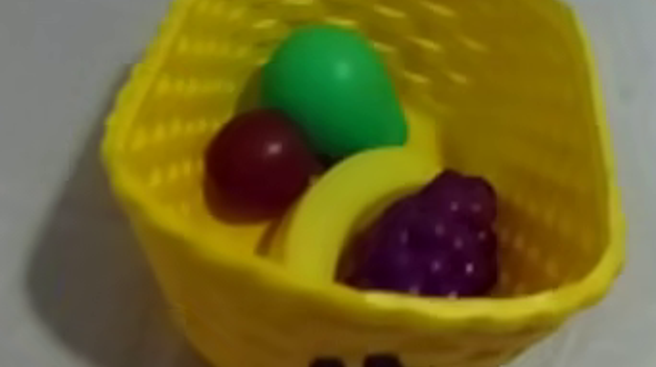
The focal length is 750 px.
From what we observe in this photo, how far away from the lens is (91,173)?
14.22 inches

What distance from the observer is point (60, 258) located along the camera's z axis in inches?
12.73

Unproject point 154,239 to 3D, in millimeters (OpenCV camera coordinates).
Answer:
(-53, 17, 224)

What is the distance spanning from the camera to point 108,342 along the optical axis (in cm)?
29.6

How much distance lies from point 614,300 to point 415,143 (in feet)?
0.439

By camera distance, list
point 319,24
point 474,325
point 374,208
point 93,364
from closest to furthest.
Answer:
1. point 474,325
2. point 93,364
3. point 374,208
4. point 319,24

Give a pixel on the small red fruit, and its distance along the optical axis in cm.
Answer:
[256, 160], 33.5 cm

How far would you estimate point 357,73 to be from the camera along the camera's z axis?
359 mm

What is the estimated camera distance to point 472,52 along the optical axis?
38.1 centimetres

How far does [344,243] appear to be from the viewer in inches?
12.65

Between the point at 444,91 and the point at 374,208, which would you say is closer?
the point at 374,208

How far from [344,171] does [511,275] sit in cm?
9.2

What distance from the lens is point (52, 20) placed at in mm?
449

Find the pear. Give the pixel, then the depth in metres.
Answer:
(332, 87), 0.357 metres

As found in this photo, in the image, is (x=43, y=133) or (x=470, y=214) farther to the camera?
(x=43, y=133)

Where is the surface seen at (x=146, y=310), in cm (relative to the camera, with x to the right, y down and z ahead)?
(-7.8, 5.4, 31.1)

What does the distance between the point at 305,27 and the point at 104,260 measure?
15.1 cm

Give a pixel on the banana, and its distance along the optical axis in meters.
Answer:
[336, 202], 0.335 meters

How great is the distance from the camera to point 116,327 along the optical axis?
303 millimetres

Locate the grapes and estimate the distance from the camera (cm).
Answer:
(432, 239), 28.6 cm

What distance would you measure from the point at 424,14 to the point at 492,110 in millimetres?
62
